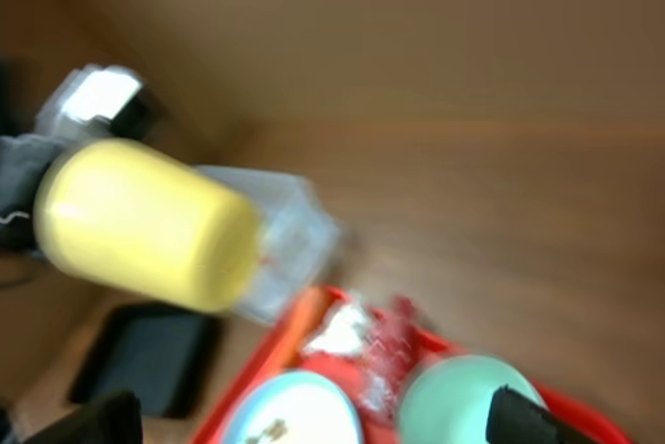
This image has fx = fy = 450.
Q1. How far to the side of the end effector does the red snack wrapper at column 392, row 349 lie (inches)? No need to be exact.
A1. right 3

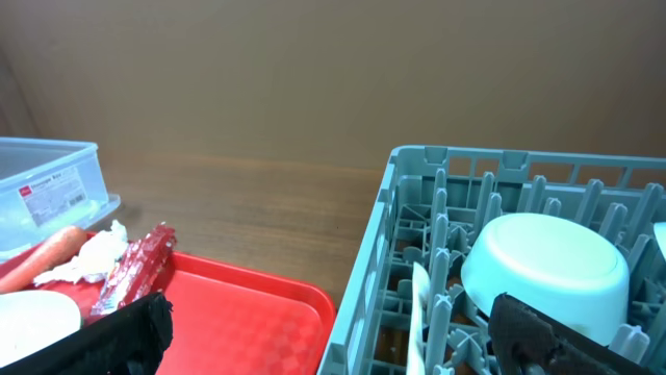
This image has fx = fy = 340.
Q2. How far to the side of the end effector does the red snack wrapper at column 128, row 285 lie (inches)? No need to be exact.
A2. left 8

